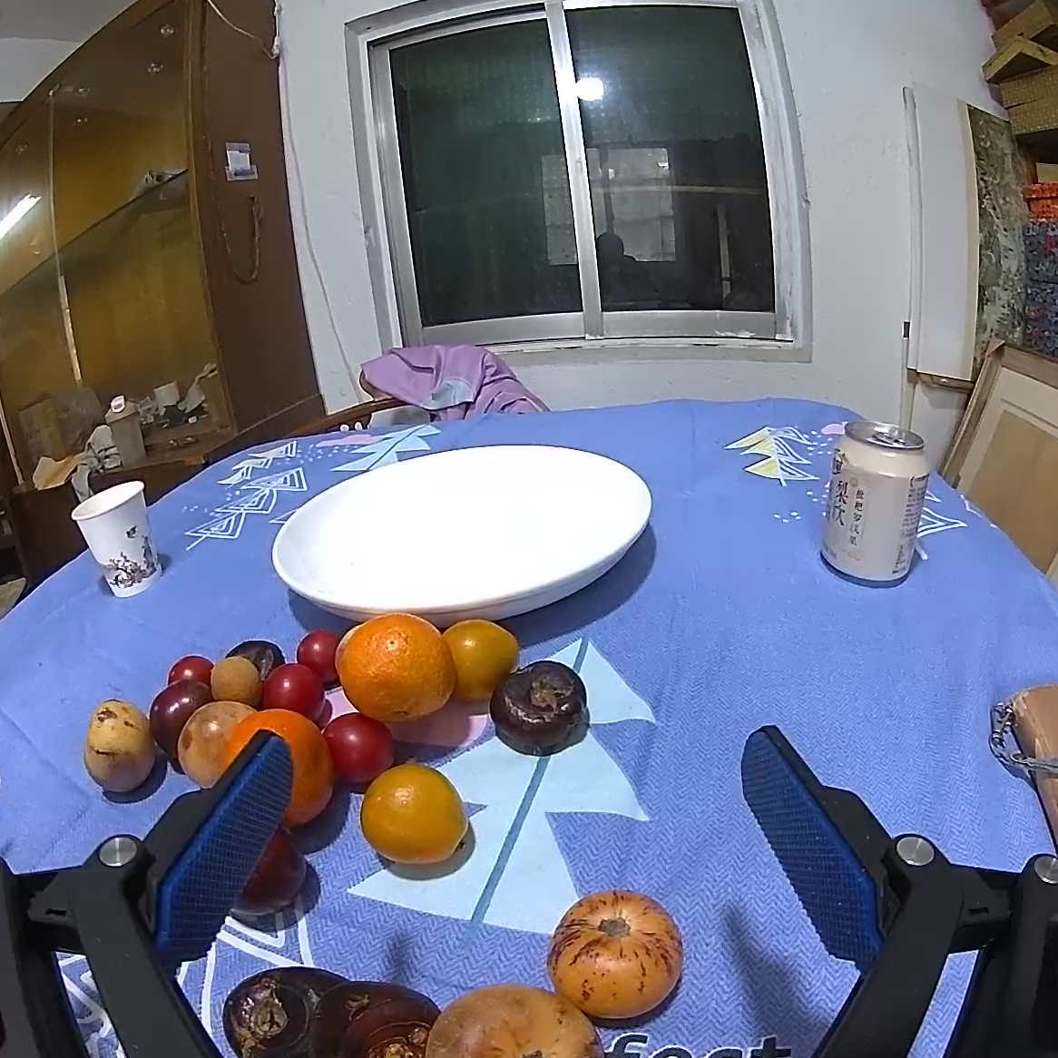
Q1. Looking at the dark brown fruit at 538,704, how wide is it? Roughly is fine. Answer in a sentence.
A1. That'd be about 0.04 m.

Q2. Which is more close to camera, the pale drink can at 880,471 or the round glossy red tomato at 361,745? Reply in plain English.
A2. The round glossy red tomato, by the look of it.

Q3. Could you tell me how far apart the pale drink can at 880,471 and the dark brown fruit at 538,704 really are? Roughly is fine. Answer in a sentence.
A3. The distance is about 0.23 m.

